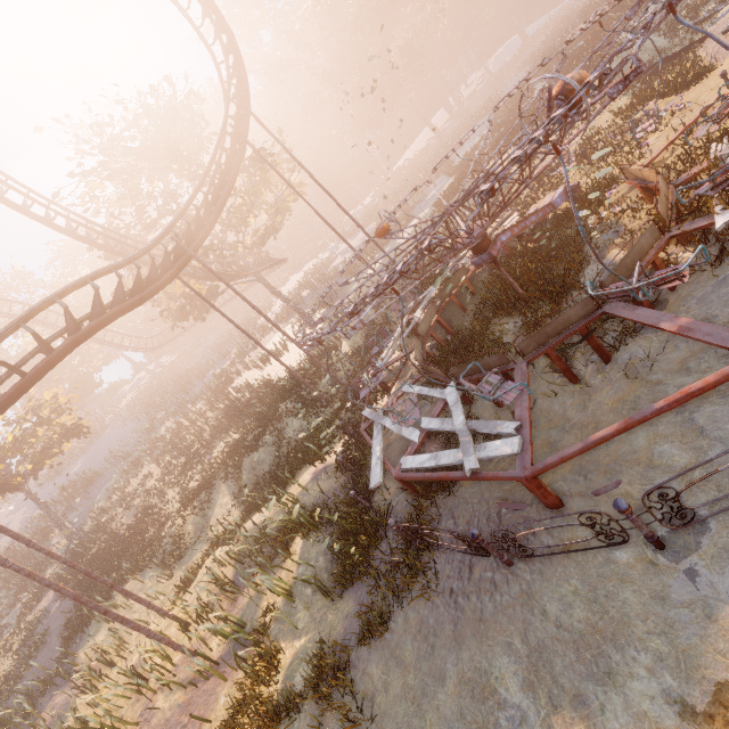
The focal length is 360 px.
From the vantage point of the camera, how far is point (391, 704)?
18.1ft

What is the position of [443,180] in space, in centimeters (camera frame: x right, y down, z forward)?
(798, -1855, 3675)

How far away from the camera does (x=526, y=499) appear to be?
6.38 meters

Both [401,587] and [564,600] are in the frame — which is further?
[401,587]

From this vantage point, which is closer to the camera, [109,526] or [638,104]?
[638,104]

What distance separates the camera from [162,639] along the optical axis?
33.3ft

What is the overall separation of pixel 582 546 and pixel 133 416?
53206 mm

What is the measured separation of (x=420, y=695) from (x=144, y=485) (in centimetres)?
2981

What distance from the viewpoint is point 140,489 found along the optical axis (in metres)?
28.8

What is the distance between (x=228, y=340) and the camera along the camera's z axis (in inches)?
2030

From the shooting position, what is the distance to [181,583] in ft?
52.3

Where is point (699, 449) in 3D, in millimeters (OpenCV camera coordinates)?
(4404, 1114, 4785)

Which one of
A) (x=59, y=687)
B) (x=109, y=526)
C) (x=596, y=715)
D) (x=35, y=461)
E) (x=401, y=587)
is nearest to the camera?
(x=596, y=715)

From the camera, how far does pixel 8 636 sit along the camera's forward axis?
22.5 meters

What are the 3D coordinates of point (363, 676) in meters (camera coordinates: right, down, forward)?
(-0.01, 5.30, 6.20)

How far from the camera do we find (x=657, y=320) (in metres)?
5.52

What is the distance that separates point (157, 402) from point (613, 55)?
156ft

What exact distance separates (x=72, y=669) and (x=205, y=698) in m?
11.3

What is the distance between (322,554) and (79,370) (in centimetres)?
7327

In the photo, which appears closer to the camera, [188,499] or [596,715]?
[596,715]

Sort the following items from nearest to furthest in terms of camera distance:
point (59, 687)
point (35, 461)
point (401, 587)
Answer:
point (401, 587) → point (59, 687) → point (35, 461)

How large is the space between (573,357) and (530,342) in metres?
1.59

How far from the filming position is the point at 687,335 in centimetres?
498
